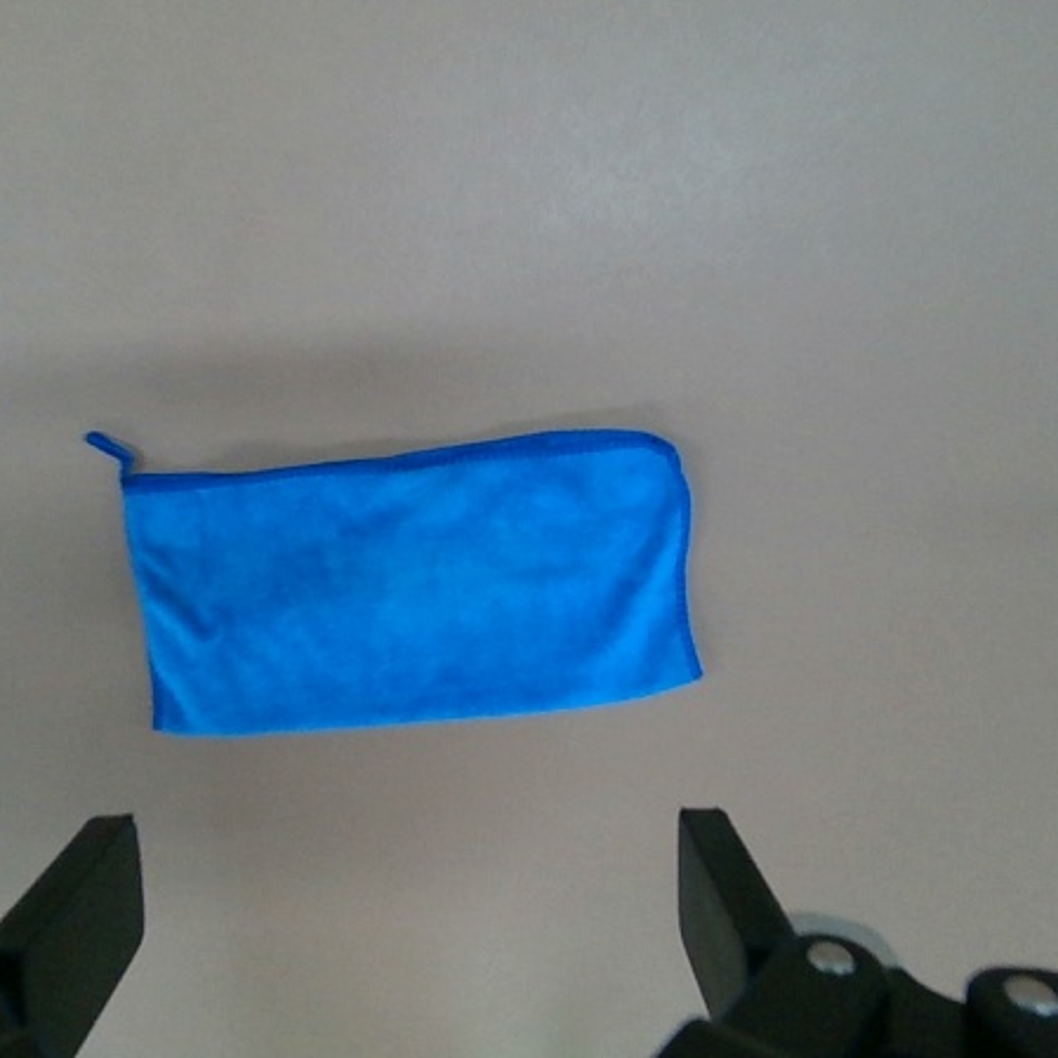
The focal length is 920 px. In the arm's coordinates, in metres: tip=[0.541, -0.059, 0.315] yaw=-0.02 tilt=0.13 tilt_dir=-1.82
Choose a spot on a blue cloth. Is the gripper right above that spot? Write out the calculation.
Blue cloth: at (488, 576)
Spot straight below the gripper: (459, 468)
Error right in the picture: about 0.015 m
Error up in the picture: about -0.059 m
Picture right, in the arm's axes = (cos(yaw), sin(yaw)) = (cos(-0.02), sin(-0.02)) = (1.000, -0.020)
Picture up, in the arm's axes = (-sin(yaw), cos(yaw)) = (0.020, 1.000)
Move = error right * picture right + error up * picture up = 0.015 * (1.000, -0.020) + (-0.059) * (0.020, 1.000) = (0.014, -0.059) m
Target = tip + move = (0.541, -0.059) + (0.014, -0.059) = (0.555, -0.118) m
Length of the move = sqrt(0.014^2 + (-0.059)^2) = 0.061 m
Lined up (within 0.02 m)? 0.061 >= 0.02, so no
